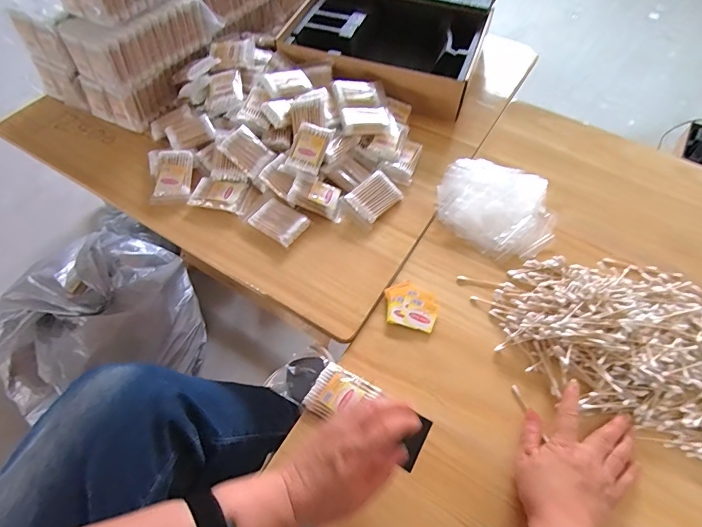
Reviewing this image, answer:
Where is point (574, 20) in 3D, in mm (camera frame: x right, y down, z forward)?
(1134, -1234, 1997)

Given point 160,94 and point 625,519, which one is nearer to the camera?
point 625,519

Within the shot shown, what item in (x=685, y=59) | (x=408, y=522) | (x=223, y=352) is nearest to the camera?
(x=408, y=522)

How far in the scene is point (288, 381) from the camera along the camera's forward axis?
1.583 ft

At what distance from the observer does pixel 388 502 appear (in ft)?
1.355

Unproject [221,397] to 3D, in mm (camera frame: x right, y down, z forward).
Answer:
(-164, 169, 495)

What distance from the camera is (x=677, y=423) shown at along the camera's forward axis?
1.488 feet

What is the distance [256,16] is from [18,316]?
32.24 inches

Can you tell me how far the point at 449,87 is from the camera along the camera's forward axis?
2.222 ft

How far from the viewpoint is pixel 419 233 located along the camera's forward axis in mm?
598

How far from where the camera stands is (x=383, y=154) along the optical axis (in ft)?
2.134

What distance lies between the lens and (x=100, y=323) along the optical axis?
0.799 metres

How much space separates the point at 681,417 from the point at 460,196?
386mm

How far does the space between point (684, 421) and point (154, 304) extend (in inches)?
36.40

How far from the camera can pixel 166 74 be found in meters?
0.713

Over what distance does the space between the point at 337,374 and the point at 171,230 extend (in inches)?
13.35

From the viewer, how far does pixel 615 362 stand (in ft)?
1.550

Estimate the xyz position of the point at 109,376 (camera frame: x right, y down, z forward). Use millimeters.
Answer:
(-238, 112, 387)

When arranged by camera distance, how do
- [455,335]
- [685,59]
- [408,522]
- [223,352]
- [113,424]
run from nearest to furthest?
[113,424] → [408,522] → [455,335] → [223,352] → [685,59]

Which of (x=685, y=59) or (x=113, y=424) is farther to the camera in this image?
(x=685, y=59)

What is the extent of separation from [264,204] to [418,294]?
10.94 inches

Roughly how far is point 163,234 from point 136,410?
28.8 cm

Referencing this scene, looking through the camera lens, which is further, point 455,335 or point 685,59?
point 685,59
